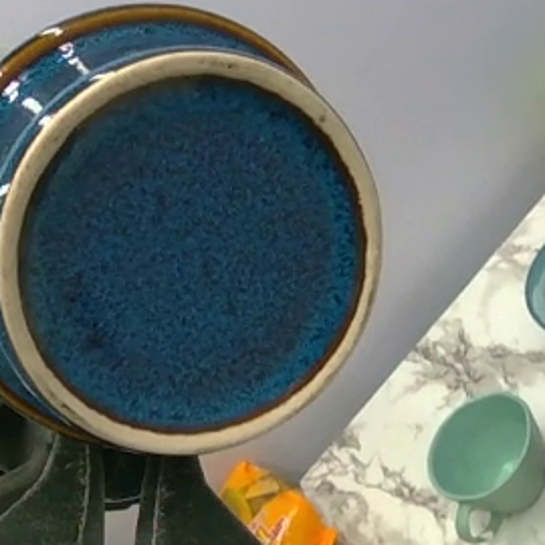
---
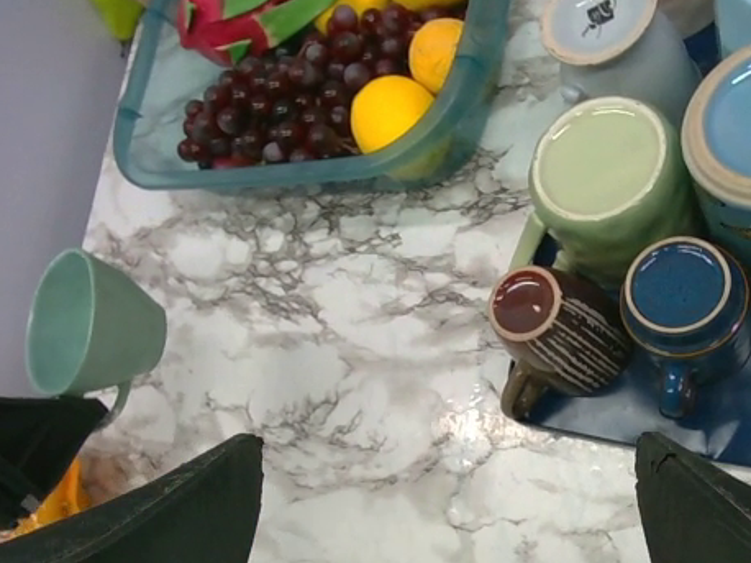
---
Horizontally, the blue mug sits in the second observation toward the right.
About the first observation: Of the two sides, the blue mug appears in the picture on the left.
